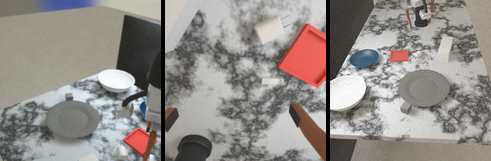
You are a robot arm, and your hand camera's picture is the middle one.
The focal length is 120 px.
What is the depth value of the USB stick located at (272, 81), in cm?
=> Its depth is about 23 cm.
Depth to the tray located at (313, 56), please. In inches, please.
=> That's 8 in.
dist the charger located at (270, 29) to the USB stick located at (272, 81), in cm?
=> Roughly 10 cm in a straight line.
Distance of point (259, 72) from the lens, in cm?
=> Roughly 23 cm.
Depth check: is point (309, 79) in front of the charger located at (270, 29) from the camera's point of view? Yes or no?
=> No.
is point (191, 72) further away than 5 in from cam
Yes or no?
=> Yes.
